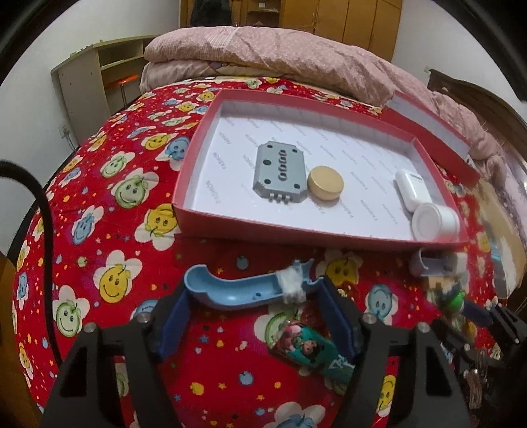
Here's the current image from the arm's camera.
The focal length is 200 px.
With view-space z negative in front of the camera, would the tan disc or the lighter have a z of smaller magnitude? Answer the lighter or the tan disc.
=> The lighter
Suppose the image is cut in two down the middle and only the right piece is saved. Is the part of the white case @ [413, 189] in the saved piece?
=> Yes
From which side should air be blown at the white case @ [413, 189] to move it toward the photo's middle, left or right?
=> Right
